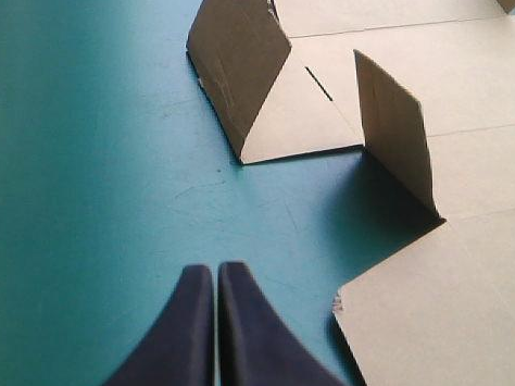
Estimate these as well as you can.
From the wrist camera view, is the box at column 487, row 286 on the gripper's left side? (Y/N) N
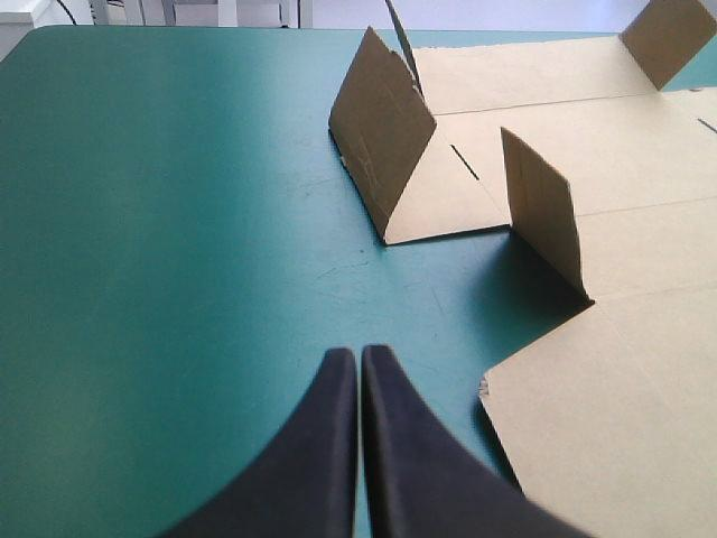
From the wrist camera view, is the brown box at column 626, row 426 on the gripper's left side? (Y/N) N
